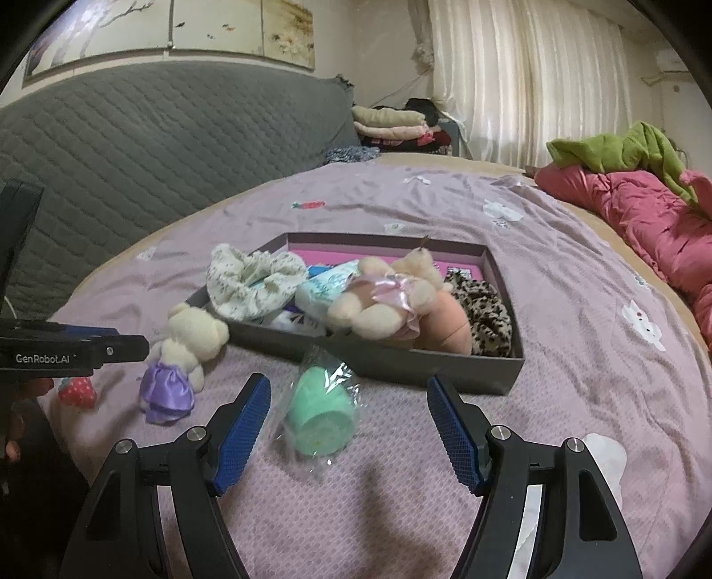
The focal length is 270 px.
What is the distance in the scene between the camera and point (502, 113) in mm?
1844

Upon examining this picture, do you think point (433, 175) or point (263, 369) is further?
point (433, 175)

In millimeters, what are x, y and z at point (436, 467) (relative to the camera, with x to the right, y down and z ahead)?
(52, 99, 140)

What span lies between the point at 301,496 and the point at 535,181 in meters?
1.199

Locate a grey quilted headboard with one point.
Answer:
(133,147)

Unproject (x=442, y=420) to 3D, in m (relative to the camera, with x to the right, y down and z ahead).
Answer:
(0.035, 0.044, 0.094)

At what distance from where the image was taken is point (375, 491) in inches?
5.26

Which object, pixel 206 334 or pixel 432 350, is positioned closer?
pixel 432 350

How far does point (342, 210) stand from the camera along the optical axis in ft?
1.773

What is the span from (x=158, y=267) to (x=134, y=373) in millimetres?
250

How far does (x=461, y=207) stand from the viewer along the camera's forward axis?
530 mm

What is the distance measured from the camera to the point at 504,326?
0.182 m

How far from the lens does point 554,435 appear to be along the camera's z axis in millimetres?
135

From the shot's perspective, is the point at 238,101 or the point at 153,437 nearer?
the point at 153,437

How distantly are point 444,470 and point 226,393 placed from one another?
0.170m

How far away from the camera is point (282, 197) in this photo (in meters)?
0.668

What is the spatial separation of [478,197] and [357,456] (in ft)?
2.042

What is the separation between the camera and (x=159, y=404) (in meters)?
0.165

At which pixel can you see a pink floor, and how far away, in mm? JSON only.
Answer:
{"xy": [400, 438], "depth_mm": 160}
